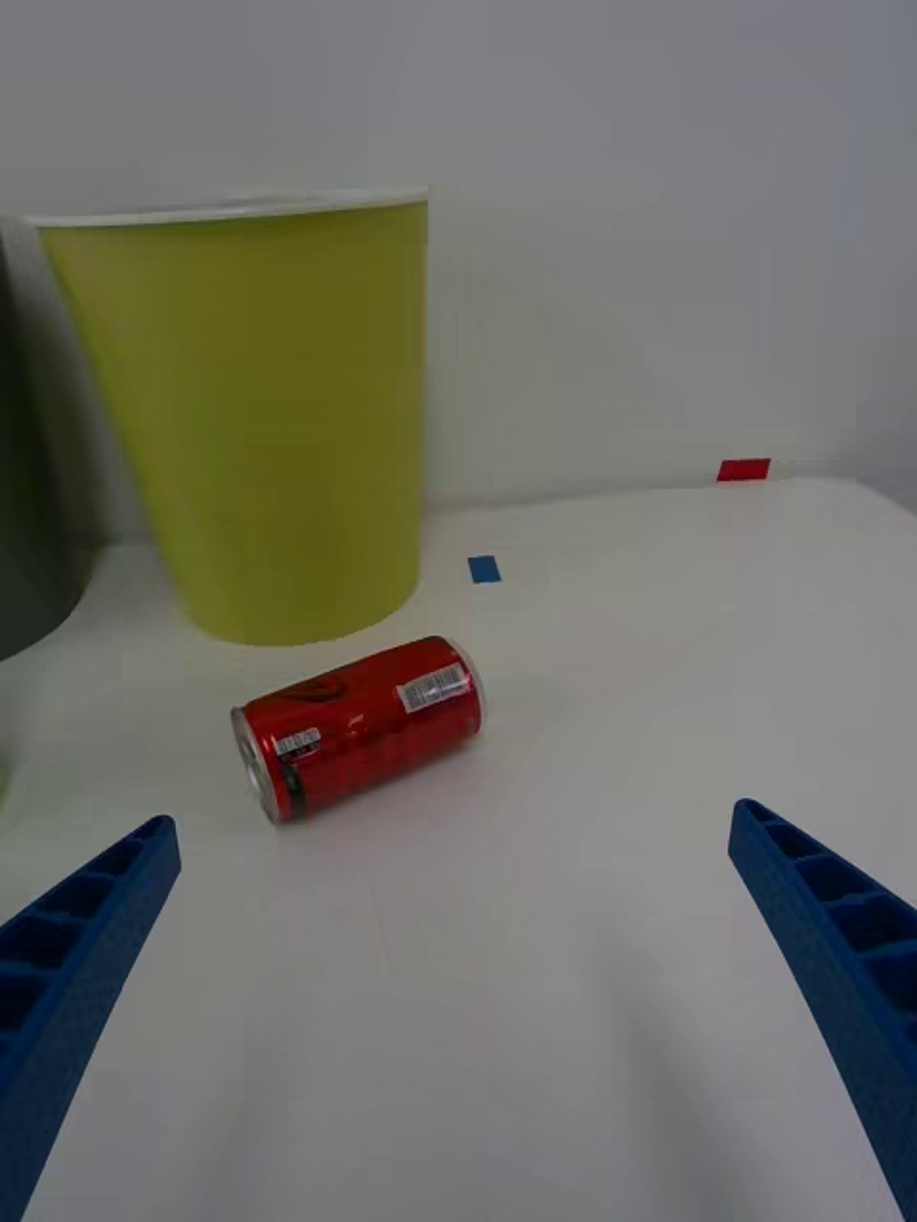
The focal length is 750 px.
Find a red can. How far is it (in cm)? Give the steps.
Location: (362, 726)
Edges: (339, 669), (385, 783)
Apparent span = √((385 - 339)² + (783 - 669)²) = 123 px
Real span ≈ 5.5 cm
Depth = focal length · real span / apparent span = 750 · 5.5 / 123 = 33.5 cm
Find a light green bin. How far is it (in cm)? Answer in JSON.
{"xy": [268, 411], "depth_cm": 36.5}
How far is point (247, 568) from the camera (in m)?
0.417
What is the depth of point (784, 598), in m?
0.474
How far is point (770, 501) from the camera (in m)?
0.600
